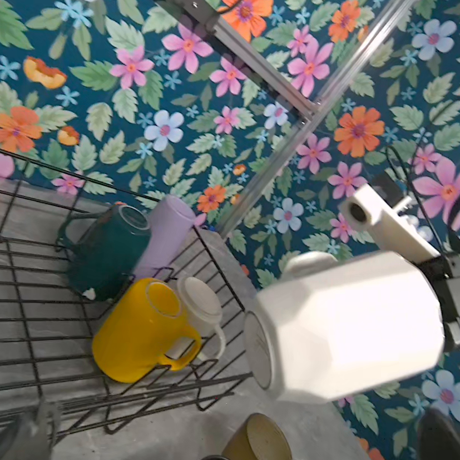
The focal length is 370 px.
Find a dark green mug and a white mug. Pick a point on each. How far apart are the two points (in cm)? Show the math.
Dark green mug: at (106, 252), depth ~ 48.1 cm
White mug: at (343, 326), depth ~ 21.7 cm
Difference in the image plane ~ 23.0 cm
Depth difference = 48.1 - 21.7 = 26.4 cm
Distance = sqrt(difference in the image plane**2 + depth difference**2) = sqrt(23.0**2 + 26.4**2) = 35.0 cm
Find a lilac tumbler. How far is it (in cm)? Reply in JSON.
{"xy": [173, 217], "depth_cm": 57.0}
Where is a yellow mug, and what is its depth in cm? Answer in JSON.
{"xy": [147, 324], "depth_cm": 41.0}
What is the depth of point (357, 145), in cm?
91.0
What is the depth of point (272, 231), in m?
1.020
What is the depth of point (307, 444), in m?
0.630
